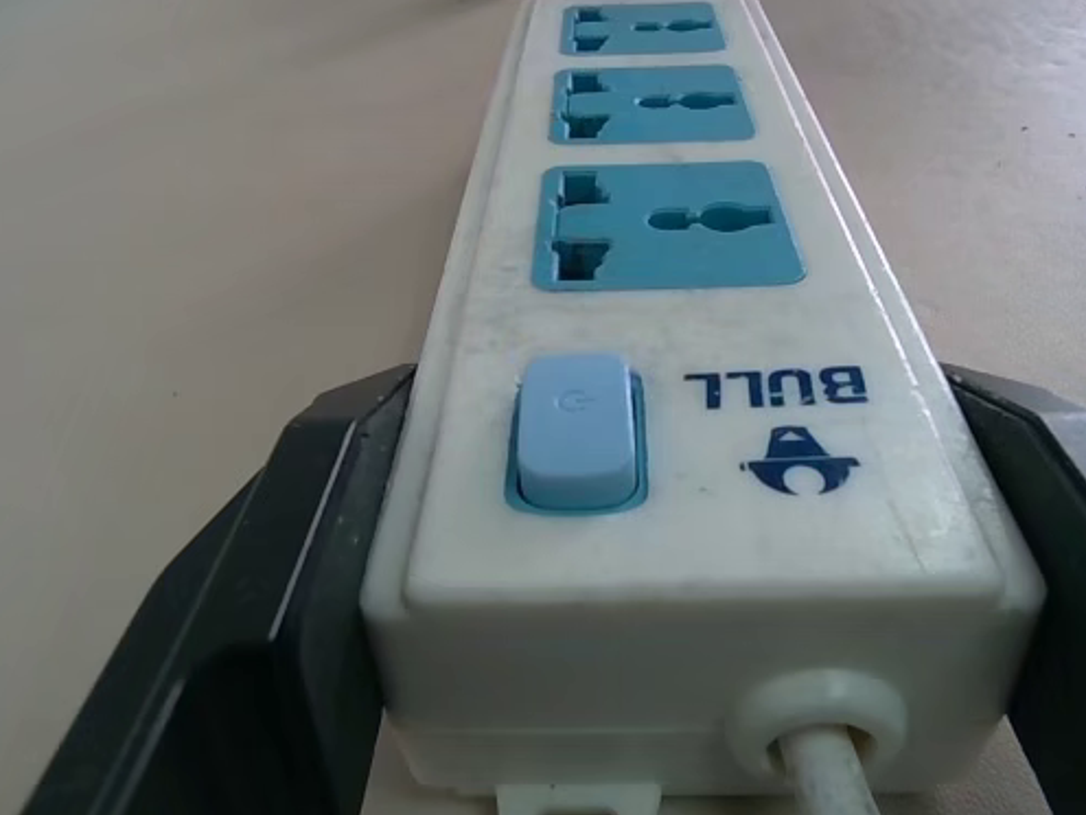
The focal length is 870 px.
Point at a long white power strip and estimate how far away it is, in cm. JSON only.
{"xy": [673, 288], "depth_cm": 10.2}
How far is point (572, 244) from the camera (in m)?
0.113
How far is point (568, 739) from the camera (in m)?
0.078
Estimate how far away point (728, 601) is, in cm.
6.9
